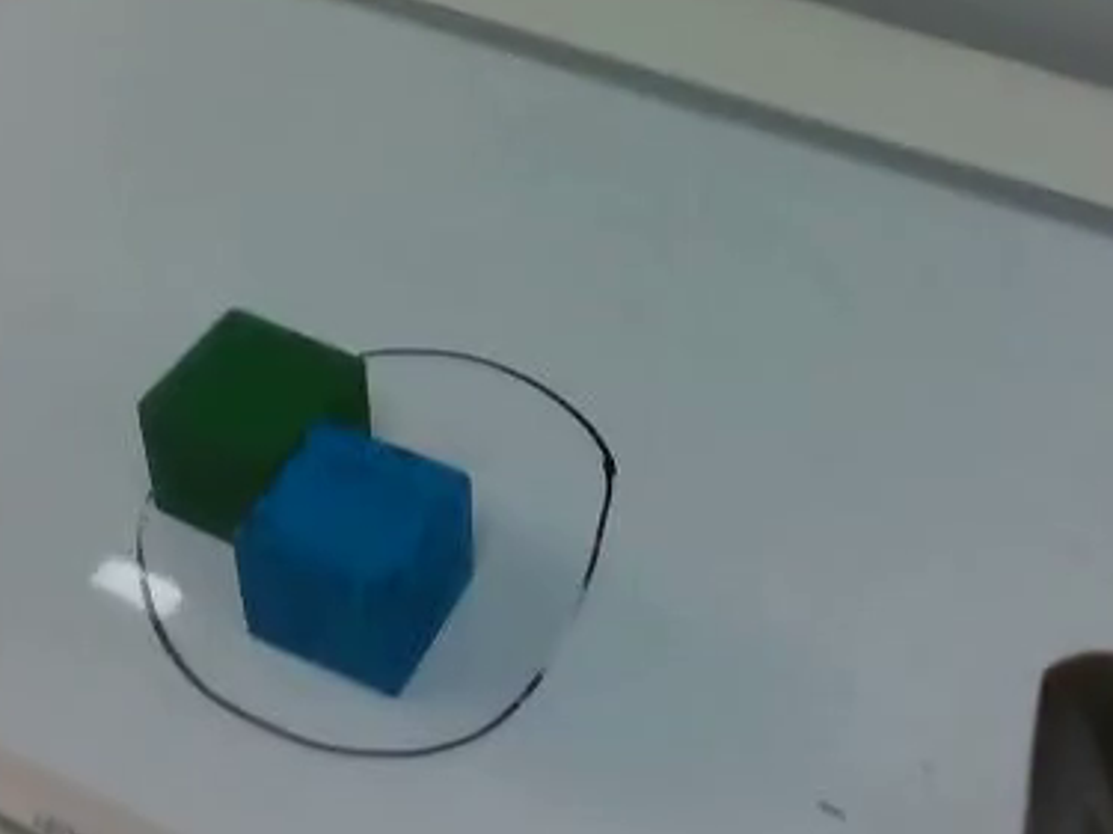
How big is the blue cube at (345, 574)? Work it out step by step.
Physical size ≈ 6.7 cm
Edge pixels: (306, 661), (401, 450)
Apparent size = √((401 − 306)² + (661 − 450)²) = 231 px
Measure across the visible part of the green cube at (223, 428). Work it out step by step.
Physical size ≈ 7.0 cm
Edge pixels: (151, 488), (325, 345)
Apparent size = √((325 − 151)² + (488 − 345)²) = 225 px
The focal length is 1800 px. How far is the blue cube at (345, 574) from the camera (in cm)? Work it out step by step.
Depth = focal length × physical size ÷ apparent size = 1800 × 6.7 ÷ 231 = 52.2 cm
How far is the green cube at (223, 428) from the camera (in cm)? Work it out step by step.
Depth = focal length × physical size ÷ apparent size = 1800 × 7.0 ÷ 225 = 56.0 cm
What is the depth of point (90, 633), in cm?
53.5
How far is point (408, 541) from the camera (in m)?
0.489
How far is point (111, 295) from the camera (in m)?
0.643
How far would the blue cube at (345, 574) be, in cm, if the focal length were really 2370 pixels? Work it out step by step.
Depth = focal length × physical size ÷ apparent size = 2370 × 6.7 ÷ 231 = 68.7 cm
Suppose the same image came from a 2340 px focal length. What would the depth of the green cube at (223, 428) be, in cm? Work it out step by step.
Depth = focal length × physical size ÷ apparent size = 2340 × 7.0 ÷ 225 = 72.8 cm
